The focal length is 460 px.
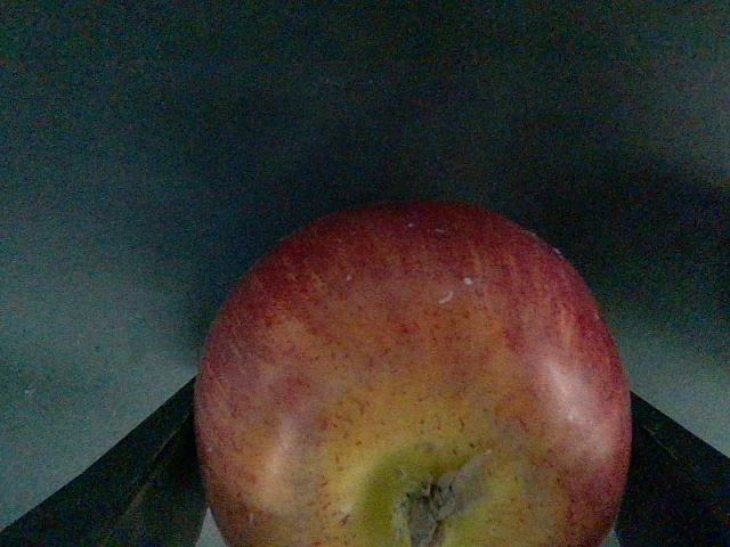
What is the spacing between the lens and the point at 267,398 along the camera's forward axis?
6.1 centimetres

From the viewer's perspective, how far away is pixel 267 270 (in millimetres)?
67

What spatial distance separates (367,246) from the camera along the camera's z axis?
0.063 meters

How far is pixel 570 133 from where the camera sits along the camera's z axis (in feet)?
0.360

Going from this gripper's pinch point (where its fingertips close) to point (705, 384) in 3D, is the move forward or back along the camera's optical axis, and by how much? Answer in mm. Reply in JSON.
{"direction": "forward", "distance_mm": 23}

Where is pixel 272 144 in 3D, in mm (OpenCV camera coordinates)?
(-21, -31, 104)

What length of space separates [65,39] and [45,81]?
10mm

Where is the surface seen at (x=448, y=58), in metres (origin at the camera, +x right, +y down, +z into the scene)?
(0.019, -0.051, 0.104)

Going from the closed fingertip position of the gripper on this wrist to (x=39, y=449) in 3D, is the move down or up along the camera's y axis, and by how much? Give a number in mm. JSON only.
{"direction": "down", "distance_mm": 21}

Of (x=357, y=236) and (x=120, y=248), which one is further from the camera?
(x=120, y=248)

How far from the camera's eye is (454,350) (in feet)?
0.195

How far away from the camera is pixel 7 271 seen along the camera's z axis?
107 millimetres

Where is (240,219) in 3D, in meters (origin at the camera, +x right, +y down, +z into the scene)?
(-0.029, -0.014, 0.106)

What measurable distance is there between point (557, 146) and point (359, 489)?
9.2 cm

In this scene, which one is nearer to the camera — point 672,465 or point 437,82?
point 672,465

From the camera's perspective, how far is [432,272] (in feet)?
0.200

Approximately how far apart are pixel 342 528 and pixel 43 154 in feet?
0.330

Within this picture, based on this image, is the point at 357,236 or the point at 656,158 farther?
the point at 656,158

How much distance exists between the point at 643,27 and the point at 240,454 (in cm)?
12.7

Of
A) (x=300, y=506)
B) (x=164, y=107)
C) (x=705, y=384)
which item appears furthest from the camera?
(x=705, y=384)

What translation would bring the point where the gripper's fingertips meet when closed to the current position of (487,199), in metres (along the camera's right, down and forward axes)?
(0.022, -0.042, 0.010)

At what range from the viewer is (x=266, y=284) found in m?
0.066

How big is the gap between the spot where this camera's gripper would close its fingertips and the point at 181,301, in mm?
56

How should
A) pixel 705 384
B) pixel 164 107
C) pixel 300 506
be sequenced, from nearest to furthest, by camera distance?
pixel 300 506 → pixel 164 107 → pixel 705 384

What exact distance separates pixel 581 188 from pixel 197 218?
0.093 meters

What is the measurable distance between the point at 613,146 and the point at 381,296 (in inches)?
3.36

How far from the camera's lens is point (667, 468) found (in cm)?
7.1
